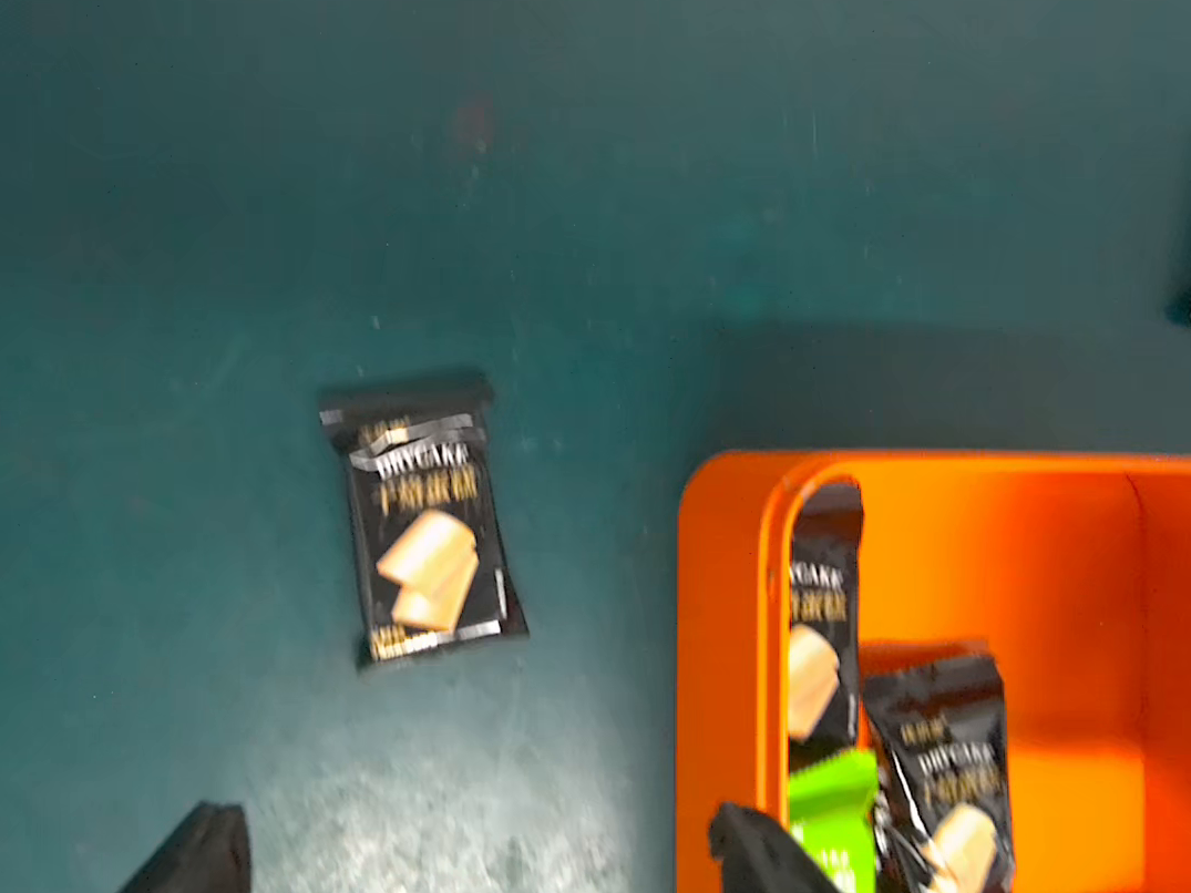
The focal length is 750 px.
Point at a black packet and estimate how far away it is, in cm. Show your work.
Position in the image: (408, 437)
Endpoints: (352, 529), (494, 502)
Apparent size = √((494 - 352)² + (529 - 502)²) = 145 px
Real size ≈ 4.2 cm
Depth = focal length · real size / apparent size = 750 · 4.2 / 145 = 21.7 cm
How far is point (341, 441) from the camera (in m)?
0.218
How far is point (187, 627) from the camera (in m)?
0.220
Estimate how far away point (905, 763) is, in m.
0.239
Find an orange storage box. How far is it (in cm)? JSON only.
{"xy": [1139, 580], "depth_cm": 27.1}
